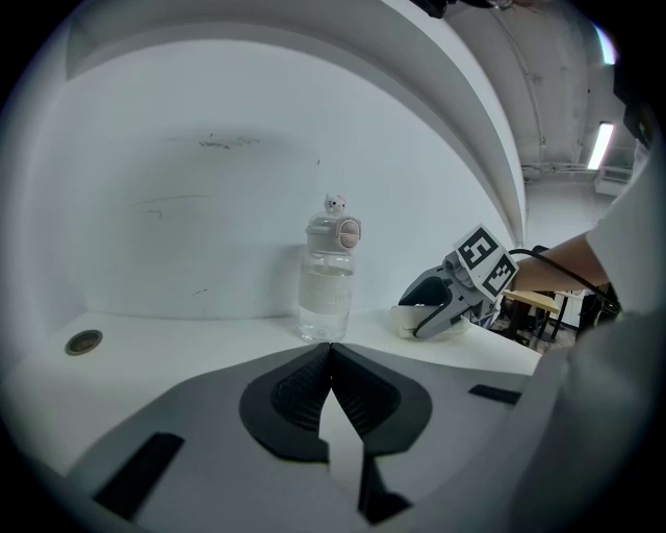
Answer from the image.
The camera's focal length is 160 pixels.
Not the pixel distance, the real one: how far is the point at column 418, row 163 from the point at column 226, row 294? 52 centimeters
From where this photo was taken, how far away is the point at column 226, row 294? 22 centimeters
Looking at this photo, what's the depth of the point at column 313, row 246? 20 centimeters
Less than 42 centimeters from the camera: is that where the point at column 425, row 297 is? yep
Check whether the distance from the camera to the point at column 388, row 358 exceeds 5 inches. nope
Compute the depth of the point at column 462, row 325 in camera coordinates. 25 centimeters
